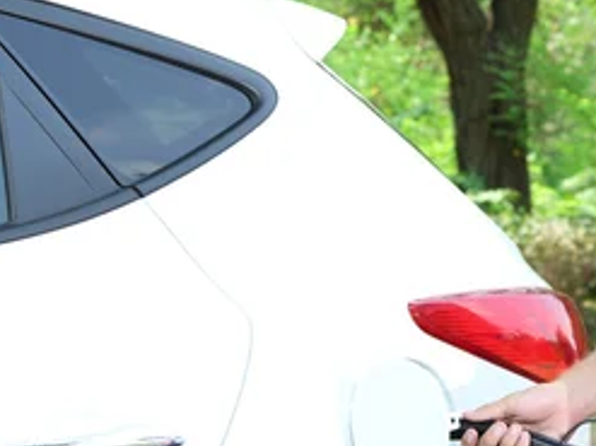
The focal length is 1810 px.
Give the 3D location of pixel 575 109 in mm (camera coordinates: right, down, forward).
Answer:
(2426, -994, 15711)

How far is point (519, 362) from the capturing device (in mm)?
2336

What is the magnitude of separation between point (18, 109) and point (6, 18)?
11 centimetres

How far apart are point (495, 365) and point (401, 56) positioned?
22125 millimetres

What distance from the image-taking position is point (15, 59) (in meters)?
2.08

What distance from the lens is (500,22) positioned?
14.6 m

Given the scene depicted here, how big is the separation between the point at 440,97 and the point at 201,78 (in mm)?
23636

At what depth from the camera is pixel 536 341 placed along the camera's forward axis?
7.75 ft

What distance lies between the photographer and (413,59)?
22.9 metres

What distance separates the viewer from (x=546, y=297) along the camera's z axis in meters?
2.43

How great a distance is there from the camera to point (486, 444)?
7.11ft

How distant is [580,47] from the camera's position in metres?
21.3

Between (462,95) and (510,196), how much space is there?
0.95 meters

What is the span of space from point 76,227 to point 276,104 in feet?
1.11

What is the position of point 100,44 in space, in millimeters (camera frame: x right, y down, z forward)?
(-230, -208, 2134)

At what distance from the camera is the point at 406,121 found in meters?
23.6

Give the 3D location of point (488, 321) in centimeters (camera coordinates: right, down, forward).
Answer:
(24, 13, 230)
